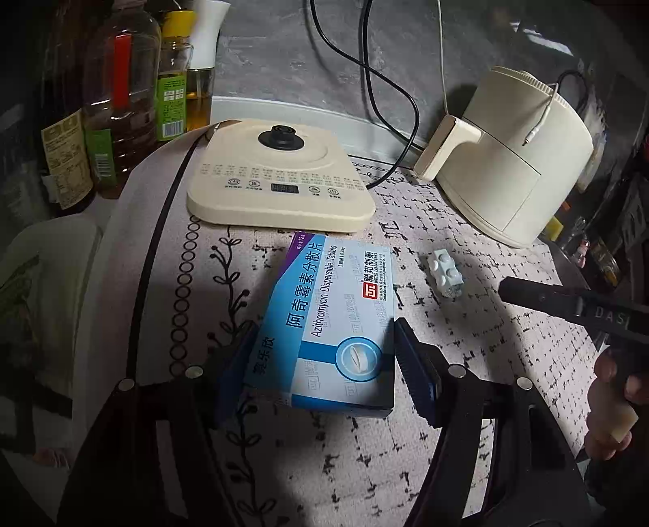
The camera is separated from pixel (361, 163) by 36.3 cm.
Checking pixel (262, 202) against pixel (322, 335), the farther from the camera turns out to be pixel (262, 202).
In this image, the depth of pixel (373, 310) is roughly 12.0 cm.
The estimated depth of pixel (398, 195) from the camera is 32.1 cm.
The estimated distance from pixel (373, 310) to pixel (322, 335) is 2.9 cm.
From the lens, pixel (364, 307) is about 12.0 cm away.
